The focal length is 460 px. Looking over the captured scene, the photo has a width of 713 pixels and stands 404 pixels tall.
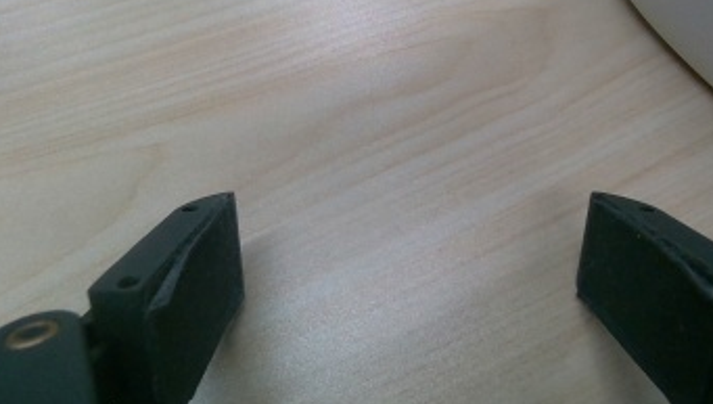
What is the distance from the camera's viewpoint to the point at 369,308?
0.393 feet

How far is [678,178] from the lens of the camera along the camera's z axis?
0.451 ft

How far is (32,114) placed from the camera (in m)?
0.148

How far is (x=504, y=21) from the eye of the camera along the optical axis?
16.8cm

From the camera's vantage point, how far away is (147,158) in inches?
5.53

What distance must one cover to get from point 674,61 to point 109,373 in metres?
0.192

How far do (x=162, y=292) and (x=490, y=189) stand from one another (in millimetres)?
98

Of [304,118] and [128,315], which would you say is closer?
[128,315]

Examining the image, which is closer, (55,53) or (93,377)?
(93,377)

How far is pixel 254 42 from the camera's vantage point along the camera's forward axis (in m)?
0.163

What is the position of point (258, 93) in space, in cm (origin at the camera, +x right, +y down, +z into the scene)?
(-3.3, -3.7, 15.2)

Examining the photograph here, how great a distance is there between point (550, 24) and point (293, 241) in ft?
0.415

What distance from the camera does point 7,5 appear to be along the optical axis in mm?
171

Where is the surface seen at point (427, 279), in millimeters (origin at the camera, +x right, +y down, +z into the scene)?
(19, 21, 123)

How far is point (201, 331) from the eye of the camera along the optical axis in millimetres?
80

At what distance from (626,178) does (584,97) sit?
33 millimetres

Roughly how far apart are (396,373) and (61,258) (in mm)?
95

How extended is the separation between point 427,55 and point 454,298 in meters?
0.087

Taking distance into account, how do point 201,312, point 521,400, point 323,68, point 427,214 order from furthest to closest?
point 323,68 → point 427,214 → point 521,400 → point 201,312

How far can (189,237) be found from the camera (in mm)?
79

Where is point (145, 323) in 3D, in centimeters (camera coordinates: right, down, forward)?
(-2.9, 1.7, 6.4)

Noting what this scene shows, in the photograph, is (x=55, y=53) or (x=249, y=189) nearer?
(x=249, y=189)

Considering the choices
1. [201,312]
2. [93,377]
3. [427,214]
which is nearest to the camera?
[93,377]
